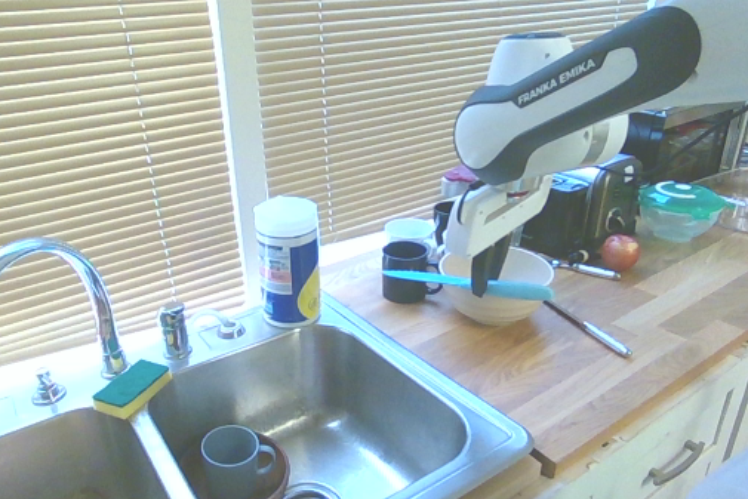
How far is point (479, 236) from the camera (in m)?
0.72
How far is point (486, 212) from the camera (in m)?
0.71
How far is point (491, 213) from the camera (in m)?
0.72
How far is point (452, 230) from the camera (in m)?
0.70
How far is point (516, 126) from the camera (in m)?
0.53
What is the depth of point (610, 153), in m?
0.60
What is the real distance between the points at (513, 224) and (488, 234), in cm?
5.9
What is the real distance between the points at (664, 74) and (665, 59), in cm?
1.0
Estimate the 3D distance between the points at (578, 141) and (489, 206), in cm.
15.3
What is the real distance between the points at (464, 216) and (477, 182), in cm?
4.4
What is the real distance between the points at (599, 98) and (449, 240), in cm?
28.2
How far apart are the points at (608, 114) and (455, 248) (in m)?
0.27
